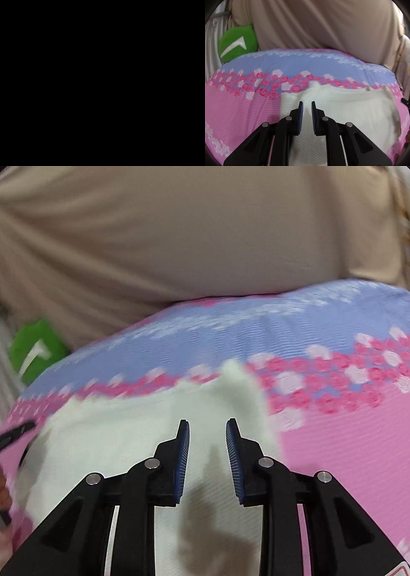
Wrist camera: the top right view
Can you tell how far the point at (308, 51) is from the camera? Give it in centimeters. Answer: 36.5 centimetres
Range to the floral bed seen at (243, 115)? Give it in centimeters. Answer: 13.7 centimetres
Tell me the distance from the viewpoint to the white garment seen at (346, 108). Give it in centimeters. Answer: 15.4 centimetres
